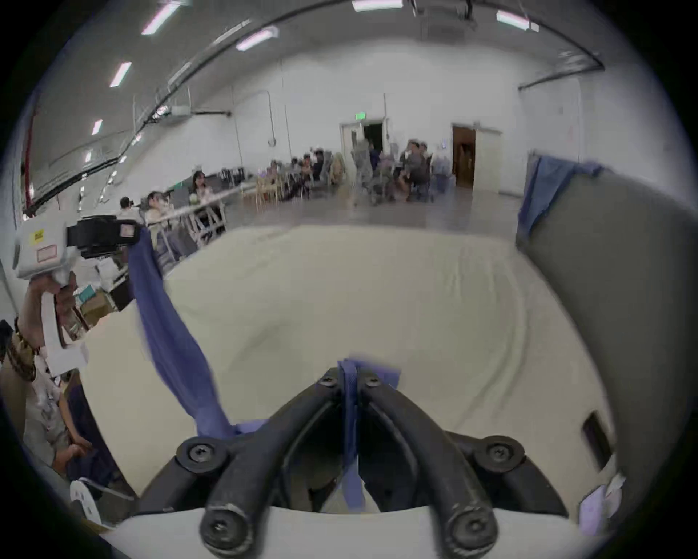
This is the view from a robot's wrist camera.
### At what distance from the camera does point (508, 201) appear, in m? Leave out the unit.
4.59

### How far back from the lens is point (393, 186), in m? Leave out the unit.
3.85

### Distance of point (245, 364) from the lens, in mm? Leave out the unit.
458

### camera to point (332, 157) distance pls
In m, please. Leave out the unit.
4.34

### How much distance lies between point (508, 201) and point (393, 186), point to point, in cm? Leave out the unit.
388

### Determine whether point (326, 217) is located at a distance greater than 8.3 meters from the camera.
no

